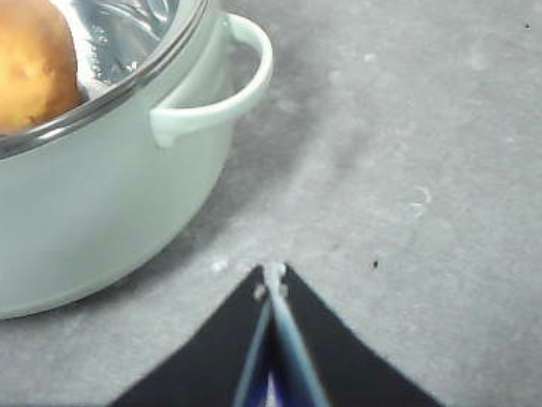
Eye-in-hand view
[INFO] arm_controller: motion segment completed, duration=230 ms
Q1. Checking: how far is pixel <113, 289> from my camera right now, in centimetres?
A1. 36.3 cm

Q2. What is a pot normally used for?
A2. It is normally used for cooking food.

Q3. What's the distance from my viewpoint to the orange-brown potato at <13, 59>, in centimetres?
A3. 32.1 cm

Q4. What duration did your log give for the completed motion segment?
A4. The log gave a duration of 230 ms.

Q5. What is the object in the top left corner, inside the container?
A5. It is a rounded orange-brown item that looks like a potato.

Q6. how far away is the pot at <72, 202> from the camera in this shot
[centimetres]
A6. 27.8 cm

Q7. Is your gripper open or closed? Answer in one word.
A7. Closed

